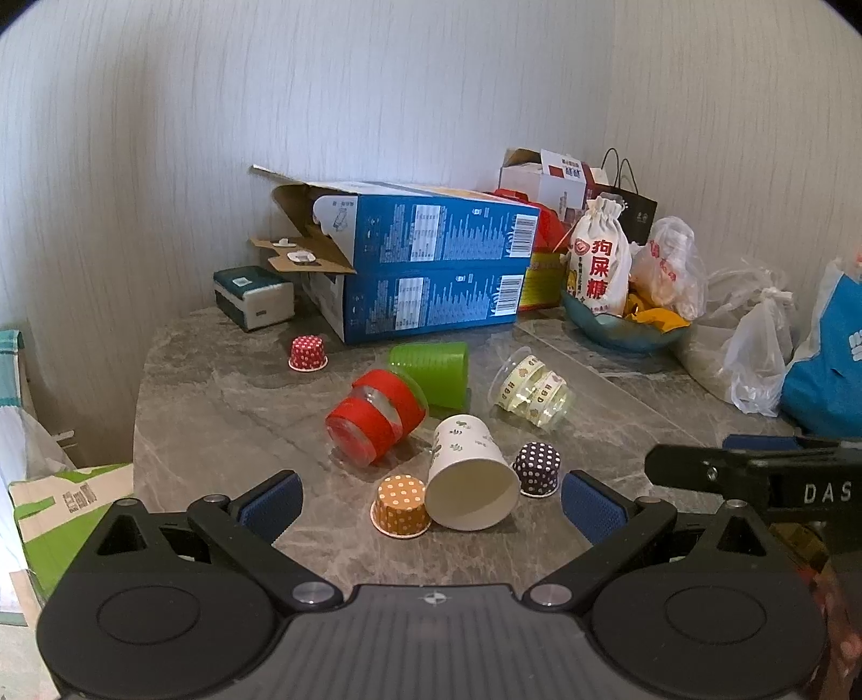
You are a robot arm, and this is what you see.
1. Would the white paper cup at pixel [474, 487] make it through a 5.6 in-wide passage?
Yes.
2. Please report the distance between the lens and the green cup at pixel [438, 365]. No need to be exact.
~16 in.
